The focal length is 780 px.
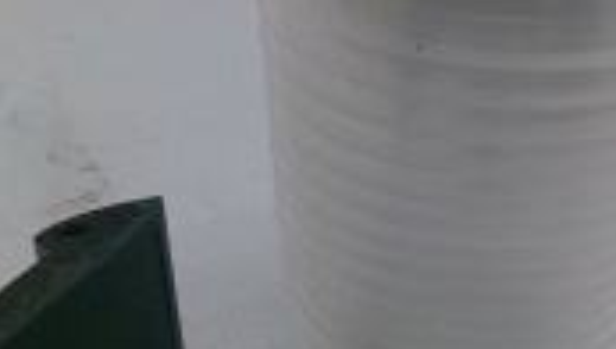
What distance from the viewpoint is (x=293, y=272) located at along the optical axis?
0.142 meters

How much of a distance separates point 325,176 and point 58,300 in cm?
5.1

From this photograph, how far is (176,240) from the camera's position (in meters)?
0.215

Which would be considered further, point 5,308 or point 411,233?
point 411,233

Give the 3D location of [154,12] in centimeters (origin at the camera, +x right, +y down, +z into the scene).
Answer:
(-6.1, -6.7, 34.6)

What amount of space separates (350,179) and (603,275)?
4.4 centimetres

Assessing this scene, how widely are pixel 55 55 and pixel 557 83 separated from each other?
0.249 meters

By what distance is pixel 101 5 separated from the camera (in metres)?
0.355

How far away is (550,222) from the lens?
4.32 inches

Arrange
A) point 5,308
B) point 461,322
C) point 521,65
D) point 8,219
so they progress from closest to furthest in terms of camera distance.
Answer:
point 5,308 → point 521,65 → point 461,322 → point 8,219

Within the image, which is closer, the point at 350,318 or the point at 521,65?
the point at 521,65

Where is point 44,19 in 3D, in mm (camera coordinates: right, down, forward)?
(-103, -62, 344)

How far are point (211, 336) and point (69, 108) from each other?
0.407 ft

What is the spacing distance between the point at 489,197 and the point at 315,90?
3.0 centimetres

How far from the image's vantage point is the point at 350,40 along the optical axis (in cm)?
10.7

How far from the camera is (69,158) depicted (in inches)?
9.92

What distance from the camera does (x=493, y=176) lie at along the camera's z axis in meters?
0.106

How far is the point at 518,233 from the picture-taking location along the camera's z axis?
11.1cm

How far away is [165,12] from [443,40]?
0.262 m

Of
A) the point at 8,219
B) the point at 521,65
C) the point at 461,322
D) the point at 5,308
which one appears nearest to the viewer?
the point at 5,308

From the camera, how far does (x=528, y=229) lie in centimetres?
11.0

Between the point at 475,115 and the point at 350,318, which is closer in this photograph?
the point at 475,115

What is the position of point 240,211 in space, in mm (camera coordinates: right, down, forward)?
(-17, 11, 223)
